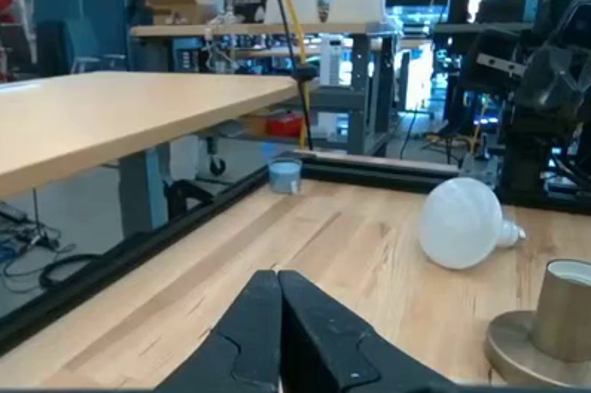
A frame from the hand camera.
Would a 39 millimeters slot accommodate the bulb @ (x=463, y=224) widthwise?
no

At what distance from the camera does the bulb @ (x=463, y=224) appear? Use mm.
That's 486 millimeters.

